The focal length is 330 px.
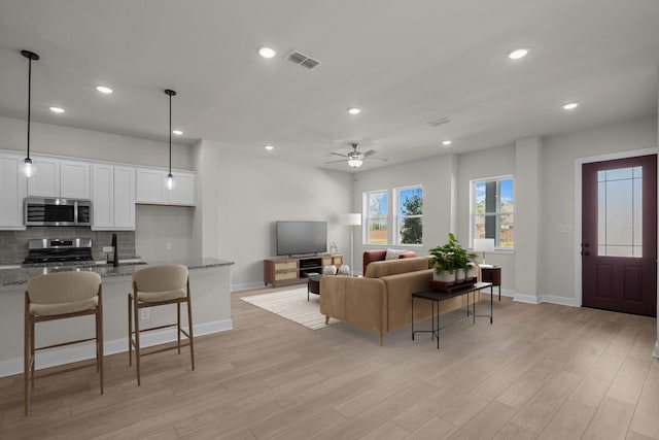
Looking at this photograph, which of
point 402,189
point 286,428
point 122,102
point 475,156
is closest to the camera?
point 286,428

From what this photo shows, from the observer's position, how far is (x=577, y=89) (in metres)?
3.70

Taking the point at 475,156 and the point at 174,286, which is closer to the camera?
the point at 174,286

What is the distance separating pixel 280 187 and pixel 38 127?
4212 millimetres

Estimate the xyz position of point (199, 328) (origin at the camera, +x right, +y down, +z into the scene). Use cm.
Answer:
(-156, 129, 400)

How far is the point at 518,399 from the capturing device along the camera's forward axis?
2521 millimetres

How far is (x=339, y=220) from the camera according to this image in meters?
8.80

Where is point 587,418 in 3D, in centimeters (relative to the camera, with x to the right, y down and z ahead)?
(176, 135, 228)

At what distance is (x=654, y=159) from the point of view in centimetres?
464

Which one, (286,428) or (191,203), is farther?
(191,203)

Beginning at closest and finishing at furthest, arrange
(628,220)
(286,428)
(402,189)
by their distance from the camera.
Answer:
1. (286,428)
2. (628,220)
3. (402,189)

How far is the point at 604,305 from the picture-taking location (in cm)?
508

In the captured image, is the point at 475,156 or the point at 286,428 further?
the point at 475,156

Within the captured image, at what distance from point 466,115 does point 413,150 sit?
2.08m

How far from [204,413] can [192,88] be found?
3.19m

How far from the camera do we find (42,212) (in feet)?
15.0

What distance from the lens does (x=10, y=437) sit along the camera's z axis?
82.5 inches

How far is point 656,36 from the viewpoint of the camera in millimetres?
2693

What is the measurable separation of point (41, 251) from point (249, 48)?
4.29m

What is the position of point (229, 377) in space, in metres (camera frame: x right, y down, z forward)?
(-0.88, 1.38, 2.93)

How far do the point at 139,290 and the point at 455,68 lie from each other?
11.7 ft

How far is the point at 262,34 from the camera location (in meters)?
2.66

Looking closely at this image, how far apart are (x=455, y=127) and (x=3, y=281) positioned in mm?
5519
